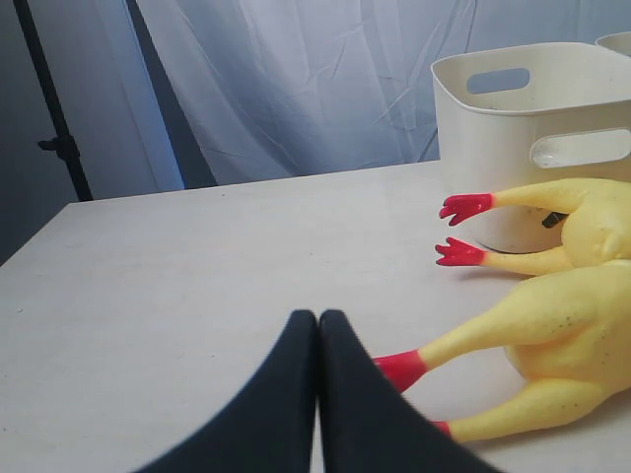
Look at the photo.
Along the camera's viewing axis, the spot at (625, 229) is 35 cm out.
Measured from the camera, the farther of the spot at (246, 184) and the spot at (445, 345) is the spot at (246, 184).
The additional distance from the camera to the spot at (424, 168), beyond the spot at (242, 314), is 22 cm.
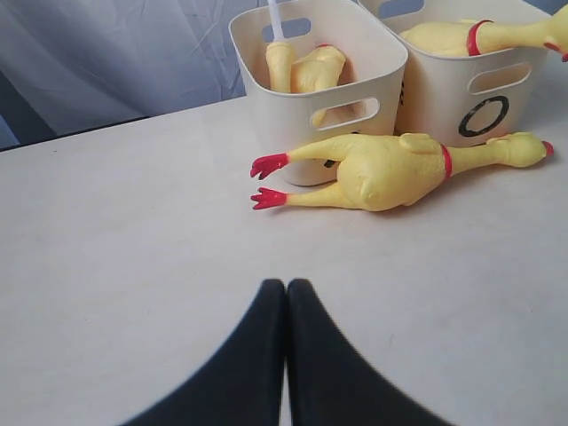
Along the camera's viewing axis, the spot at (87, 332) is 44 cm out.
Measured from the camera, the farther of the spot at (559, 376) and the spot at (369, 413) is the spot at (559, 376).
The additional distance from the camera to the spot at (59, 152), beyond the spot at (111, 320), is 22 cm.
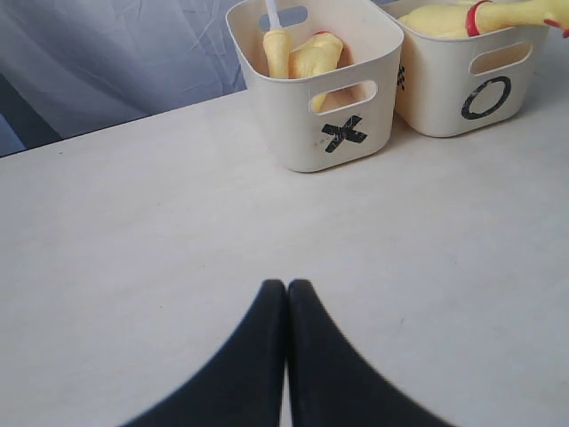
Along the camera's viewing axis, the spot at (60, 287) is 49 cm out.
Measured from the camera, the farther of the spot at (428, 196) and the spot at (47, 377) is the spot at (428, 196).
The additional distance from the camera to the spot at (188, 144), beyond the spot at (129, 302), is 18 cm.
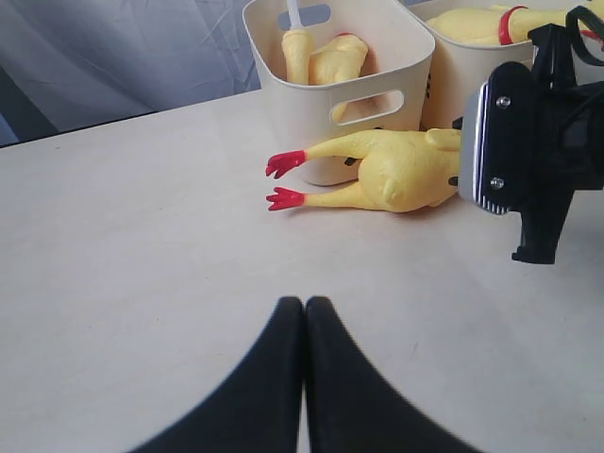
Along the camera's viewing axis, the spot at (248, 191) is 56 cm out.
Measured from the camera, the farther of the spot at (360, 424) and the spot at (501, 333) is the spot at (501, 333).
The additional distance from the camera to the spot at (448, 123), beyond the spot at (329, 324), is 45 cm.
